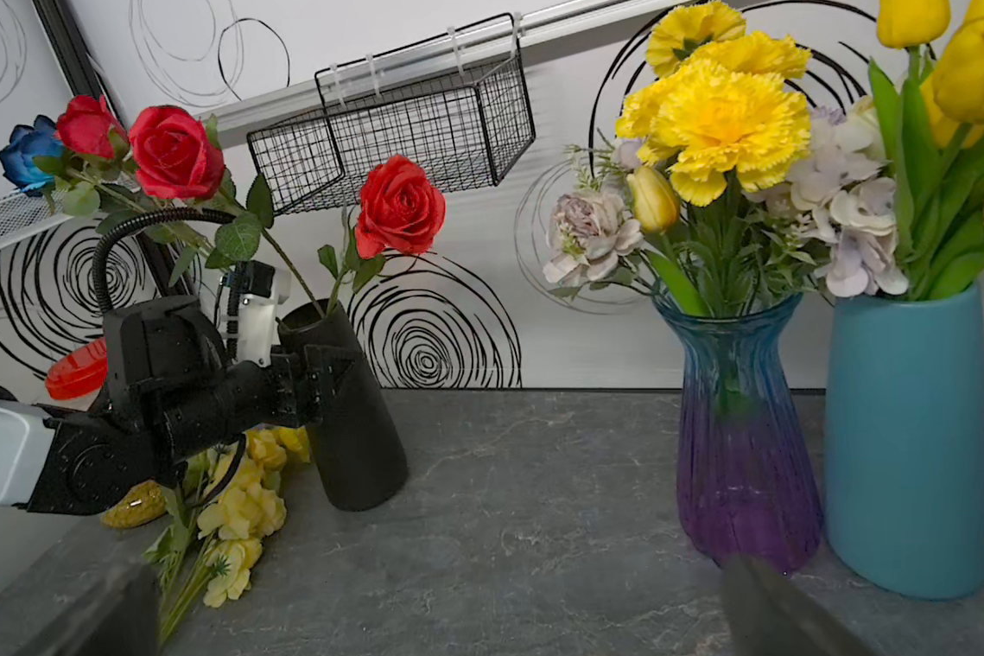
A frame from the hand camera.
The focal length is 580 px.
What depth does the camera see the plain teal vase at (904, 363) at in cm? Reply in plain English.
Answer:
It's about 35.9 centimeters away.
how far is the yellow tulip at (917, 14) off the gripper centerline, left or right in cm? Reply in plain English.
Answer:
About 25.8 centimeters to the right, I think.
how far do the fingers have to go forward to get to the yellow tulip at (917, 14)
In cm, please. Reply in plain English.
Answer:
Around 27.8 centimeters forward.
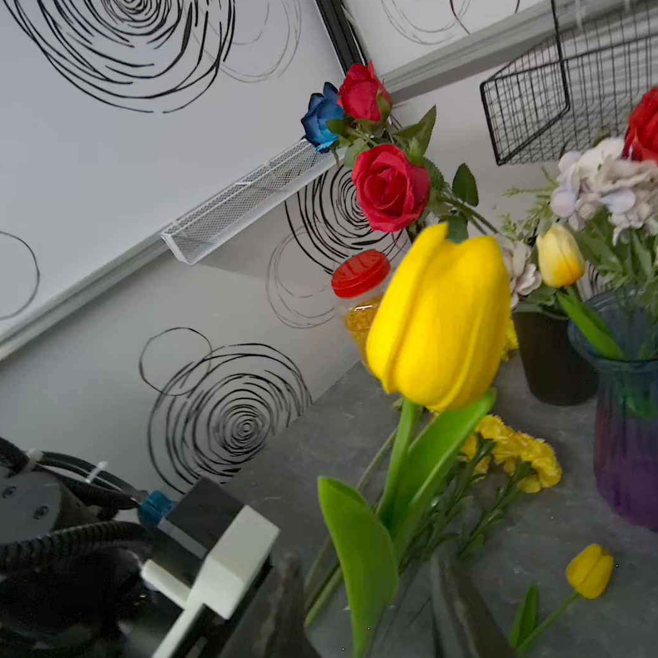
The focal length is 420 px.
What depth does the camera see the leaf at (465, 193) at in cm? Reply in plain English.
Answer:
It's about 41.6 centimeters away.
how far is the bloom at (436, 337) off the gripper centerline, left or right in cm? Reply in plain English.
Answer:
About 1.6 centimeters to the right, I think.
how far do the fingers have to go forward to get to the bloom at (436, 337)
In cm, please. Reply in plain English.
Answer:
Around 3.0 centimeters forward.
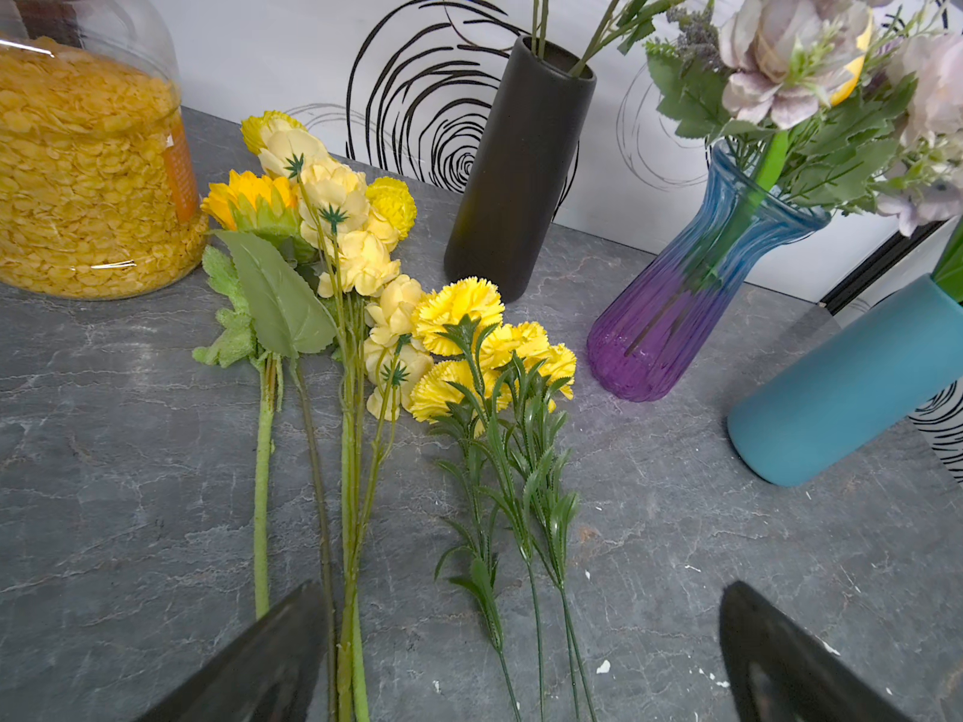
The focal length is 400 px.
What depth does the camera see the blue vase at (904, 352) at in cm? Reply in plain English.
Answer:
It's about 32.3 centimeters away.
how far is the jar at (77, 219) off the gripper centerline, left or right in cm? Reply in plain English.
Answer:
About 27.7 centimeters to the left, I think.
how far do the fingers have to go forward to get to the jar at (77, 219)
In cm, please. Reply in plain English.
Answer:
Around 19.9 centimeters forward.
